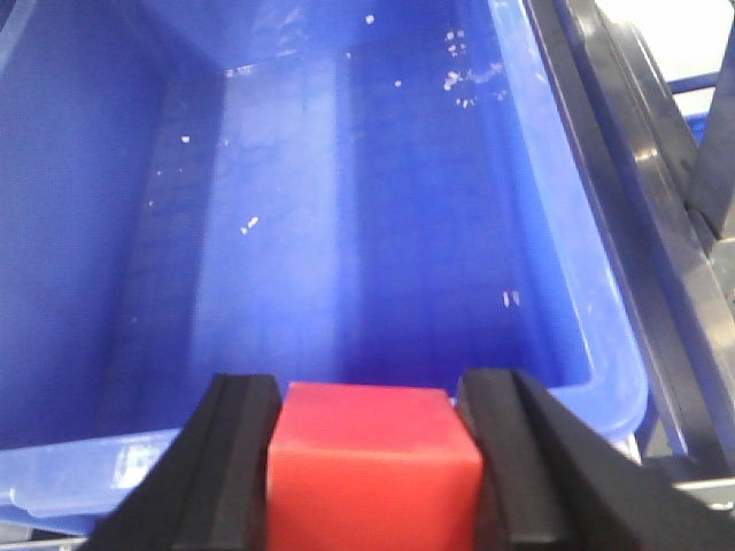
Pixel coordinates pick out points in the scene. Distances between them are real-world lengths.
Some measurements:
point-to-point distance pixel (x=523, y=394)–pixel (x=169, y=459): 6 cm
camera-nearest of pixel (x=709, y=382) and pixel (x=80, y=506): pixel (x=80, y=506)
pixel (x=471, y=84) depth: 53 cm
straight-line distance pixel (x=80, y=506) to pixel (x=501, y=40): 29 cm
pixel (x=169, y=459) camera distance: 8 cm
distance from camera to pixel (x=501, y=40): 30 cm
distance from camera to pixel (x=523, y=394): 10 cm
